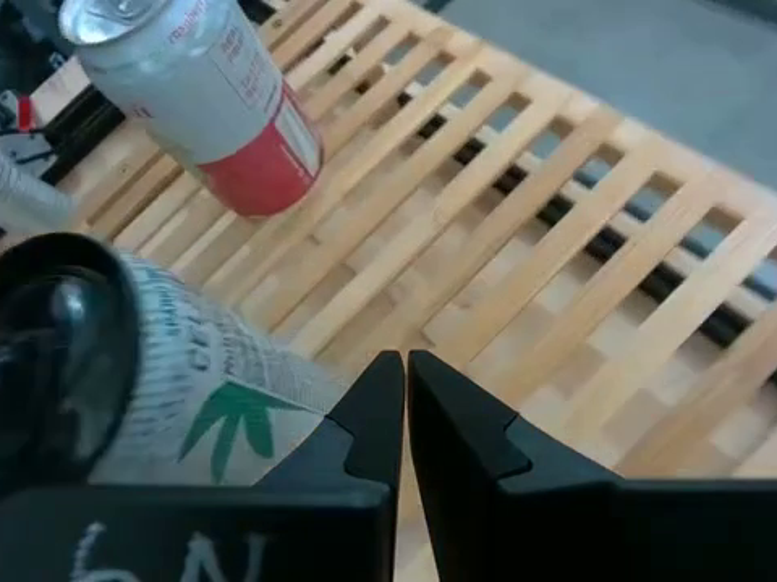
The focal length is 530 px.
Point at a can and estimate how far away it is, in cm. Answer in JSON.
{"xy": [174, 55], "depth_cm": 18.6}
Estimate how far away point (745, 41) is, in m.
1.32
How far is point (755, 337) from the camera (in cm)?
19.0
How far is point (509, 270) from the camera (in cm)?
23.6
